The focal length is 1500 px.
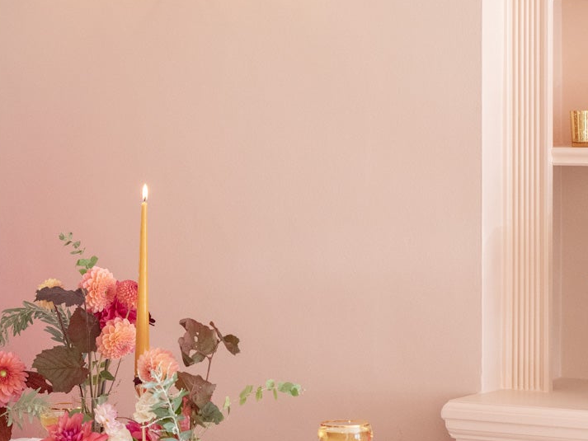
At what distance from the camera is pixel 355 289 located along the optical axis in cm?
327

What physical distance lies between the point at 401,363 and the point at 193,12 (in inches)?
36.1

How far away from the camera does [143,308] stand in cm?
209

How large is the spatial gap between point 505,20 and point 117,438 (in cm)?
156

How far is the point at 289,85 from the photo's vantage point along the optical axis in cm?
332

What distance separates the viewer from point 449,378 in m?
3.20

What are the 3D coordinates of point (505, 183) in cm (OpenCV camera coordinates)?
(45, -8, 325)

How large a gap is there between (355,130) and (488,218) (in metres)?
0.34

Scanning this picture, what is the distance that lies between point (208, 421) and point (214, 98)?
138cm

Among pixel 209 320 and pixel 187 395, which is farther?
pixel 209 320

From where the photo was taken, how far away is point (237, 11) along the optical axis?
3.37 meters

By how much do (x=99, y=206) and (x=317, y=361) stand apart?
0.66m

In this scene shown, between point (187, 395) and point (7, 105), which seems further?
point (7, 105)

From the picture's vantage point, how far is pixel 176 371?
2072mm

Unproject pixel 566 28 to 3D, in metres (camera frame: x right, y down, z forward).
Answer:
(0.61, -0.43, 3.47)

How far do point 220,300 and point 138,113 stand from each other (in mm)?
478

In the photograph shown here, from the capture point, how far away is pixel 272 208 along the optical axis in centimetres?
334

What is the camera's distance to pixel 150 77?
3457mm

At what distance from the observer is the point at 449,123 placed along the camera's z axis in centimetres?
318

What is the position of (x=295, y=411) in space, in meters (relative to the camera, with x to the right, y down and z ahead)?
(0.00, 0.43, 3.35)
